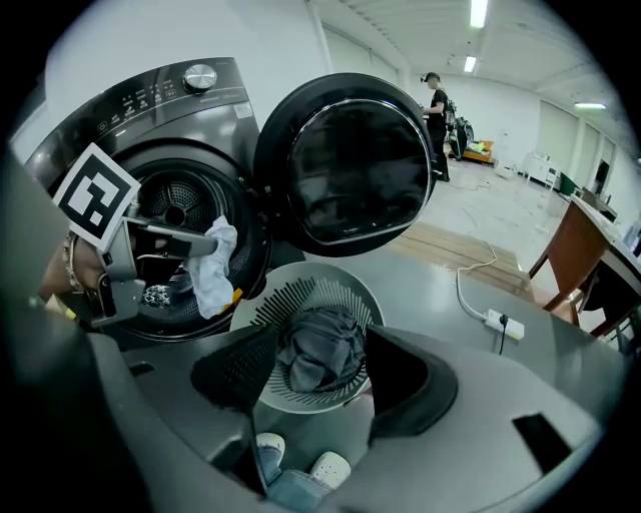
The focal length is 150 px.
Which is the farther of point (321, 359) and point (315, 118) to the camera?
point (321, 359)

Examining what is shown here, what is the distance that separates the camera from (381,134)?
0.243 m

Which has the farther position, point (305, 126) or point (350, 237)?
point (350, 237)

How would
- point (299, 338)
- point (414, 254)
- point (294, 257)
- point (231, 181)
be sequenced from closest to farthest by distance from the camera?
point (231, 181) < point (299, 338) < point (294, 257) < point (414, 254)

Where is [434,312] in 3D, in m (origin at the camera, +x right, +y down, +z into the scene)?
(0.440, 0.225, 0.480)

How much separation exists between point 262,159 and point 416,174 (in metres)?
0.343

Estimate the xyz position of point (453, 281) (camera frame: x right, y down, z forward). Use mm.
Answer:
(607, 124, 551)

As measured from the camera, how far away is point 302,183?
0.935 ft

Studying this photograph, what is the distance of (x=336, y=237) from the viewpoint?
1.177 ft

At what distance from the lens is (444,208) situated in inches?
53.87

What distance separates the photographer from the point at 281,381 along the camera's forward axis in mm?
341

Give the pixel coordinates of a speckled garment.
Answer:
(154, 295)

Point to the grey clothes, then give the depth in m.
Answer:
(322, 351), 0.389 m

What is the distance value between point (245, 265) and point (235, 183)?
22.2cm

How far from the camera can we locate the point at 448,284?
0.548 metres

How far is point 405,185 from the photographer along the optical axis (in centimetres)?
31.4

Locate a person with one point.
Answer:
[437, 105]

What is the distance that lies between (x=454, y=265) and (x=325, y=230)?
2.628ft

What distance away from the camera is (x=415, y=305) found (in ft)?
1.721

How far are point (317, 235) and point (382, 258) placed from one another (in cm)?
52.6
